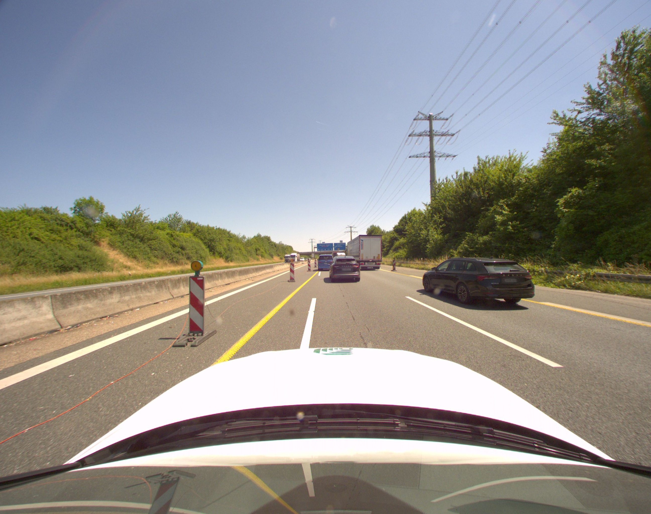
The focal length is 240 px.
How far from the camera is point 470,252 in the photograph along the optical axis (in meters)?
24.5

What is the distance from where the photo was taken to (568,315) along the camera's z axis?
607 cm

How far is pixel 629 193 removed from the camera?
13.3m

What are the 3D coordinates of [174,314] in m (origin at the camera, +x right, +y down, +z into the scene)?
(-4.26, 1.60, 6.65)

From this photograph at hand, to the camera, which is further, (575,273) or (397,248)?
(397,248)

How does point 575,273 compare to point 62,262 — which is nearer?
point 575,273

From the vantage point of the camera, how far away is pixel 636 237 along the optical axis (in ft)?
36.7

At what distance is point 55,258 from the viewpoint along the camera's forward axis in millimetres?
24369

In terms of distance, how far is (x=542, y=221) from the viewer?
18.4 meters

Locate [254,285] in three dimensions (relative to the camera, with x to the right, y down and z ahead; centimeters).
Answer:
(-429, 167, 1381)

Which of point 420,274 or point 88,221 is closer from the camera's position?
point 420,274

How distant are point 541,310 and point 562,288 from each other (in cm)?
614

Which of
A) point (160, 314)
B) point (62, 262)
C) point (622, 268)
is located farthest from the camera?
point (62, 262)

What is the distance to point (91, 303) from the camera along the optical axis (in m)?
6.33

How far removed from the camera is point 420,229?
127ft

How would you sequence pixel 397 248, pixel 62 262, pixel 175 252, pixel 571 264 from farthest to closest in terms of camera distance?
pixel 397 248
pixel 175 252
pixel 62 262
pixel 571 264

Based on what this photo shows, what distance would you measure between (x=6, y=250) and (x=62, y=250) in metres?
3.68

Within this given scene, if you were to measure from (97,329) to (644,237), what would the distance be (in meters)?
20.1

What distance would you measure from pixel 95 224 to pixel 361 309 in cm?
4332

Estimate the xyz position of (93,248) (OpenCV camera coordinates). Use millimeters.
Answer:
(-30428, -861, 31359)

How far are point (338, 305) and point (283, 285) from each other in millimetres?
6411

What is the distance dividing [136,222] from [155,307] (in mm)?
45270

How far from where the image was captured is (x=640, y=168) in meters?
13.1
